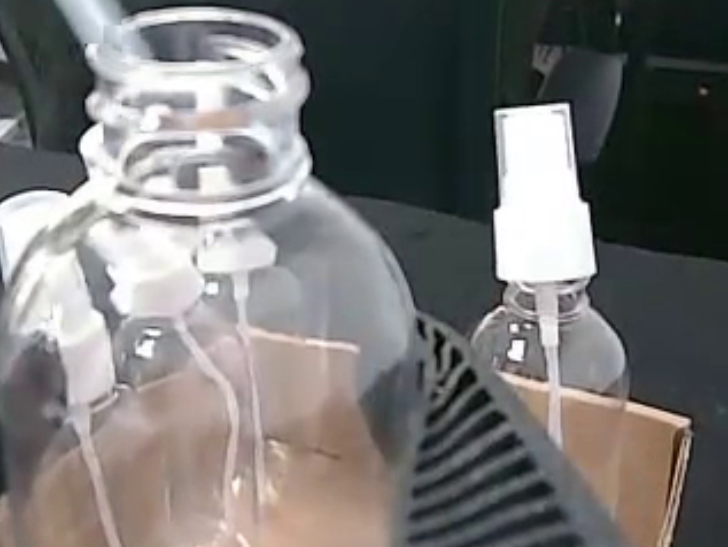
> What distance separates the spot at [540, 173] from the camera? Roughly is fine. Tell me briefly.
Estimated at 25 cm.
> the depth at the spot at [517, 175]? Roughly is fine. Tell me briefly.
Approximately 25 cm.
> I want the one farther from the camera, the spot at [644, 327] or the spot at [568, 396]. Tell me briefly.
The spot at [644, 327], I'd say.
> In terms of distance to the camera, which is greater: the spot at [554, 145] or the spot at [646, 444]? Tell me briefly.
The spot at [646, 444] lies farther out.
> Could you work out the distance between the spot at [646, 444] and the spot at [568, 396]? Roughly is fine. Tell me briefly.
approx 5 cm
